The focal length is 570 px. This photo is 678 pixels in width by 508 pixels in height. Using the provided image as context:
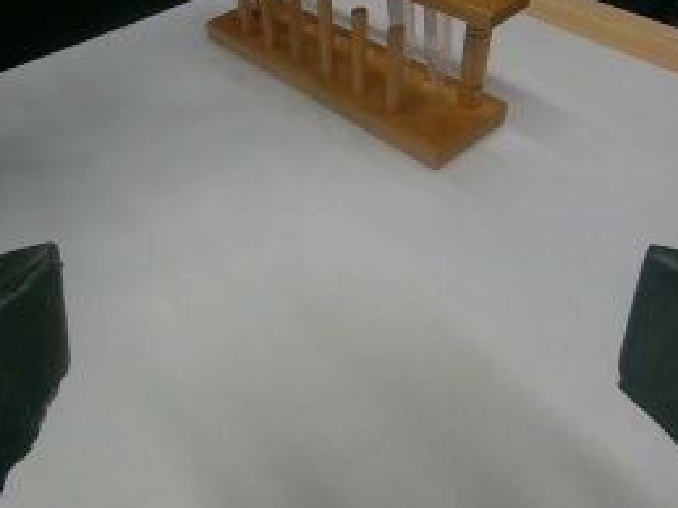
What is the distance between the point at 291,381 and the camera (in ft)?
0.830

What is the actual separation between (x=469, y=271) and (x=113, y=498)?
0.628ft

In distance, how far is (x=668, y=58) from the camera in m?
0.450

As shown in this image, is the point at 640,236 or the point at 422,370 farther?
the point at 640,236

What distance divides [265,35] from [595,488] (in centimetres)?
34.3

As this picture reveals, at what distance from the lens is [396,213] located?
320 millimetres

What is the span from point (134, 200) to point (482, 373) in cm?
21.7

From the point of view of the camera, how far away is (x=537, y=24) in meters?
0.453

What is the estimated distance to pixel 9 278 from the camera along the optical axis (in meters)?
0.072

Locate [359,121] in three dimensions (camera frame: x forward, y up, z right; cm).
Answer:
(36.9, 8.6, 1.3)

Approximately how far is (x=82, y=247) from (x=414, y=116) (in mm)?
212

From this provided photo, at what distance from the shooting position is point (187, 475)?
225mm

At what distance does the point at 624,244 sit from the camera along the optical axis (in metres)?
0.302

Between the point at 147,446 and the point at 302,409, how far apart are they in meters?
0.066

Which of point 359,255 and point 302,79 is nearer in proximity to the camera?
point 359,255

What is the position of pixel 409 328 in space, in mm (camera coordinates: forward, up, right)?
(271, -34, 32)

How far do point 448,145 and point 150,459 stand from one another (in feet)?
0.755

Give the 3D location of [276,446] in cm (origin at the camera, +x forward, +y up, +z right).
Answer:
(23.4, -7.8, -2.6)

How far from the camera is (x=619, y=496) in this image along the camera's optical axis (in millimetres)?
222

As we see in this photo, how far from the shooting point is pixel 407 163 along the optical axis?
0.348 m

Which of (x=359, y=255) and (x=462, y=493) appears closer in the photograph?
(x=462, y=493)

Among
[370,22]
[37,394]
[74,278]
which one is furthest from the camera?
[370,22]

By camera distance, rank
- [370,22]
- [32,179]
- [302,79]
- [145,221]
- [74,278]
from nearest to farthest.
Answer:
1. [74,278]
2. [145,221]
3. [32,179]
4. [302,79]
5. [370,22]
